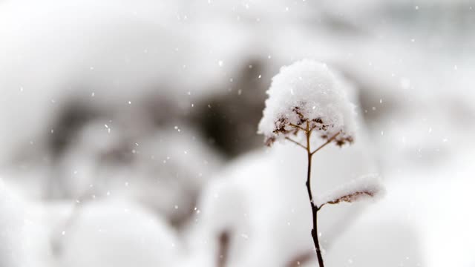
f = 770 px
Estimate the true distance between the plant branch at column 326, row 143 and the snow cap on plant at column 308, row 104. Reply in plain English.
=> Straight-line distance, the plant branch at column 326, row 143 to the snow cap on plant at column 308, row 104: 28 millimeters.
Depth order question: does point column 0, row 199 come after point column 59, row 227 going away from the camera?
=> nope
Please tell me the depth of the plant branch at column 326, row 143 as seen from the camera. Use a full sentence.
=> The camera is separated from the plant branch at column 326, row 143 by 421 millimeters.
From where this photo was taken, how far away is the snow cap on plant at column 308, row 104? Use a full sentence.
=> The distance from the camera to the snow cap on plant at column 308, row 104 is 407 millimeters.
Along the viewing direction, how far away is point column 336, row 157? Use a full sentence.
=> The camera is separated from point column 336, row 157 by 548 millimeters.
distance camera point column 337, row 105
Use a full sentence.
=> Looking through the camera, point column 337, row 105 is about 407 millimeters away.
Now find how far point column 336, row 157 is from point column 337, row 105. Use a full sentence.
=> The Euclidean distance from point column 337, row 105 to point column 336, row 157 measures 146 millimeters.
